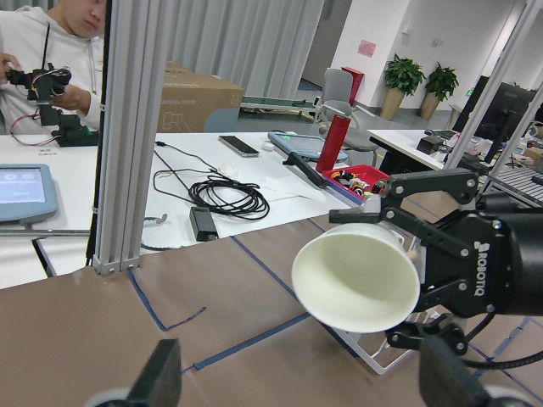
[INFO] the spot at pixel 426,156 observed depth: 2106 millimeters
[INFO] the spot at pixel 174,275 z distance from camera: 664 millimeters
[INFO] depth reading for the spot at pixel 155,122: 535 millimeters
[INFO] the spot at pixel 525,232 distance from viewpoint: 288 millimeters
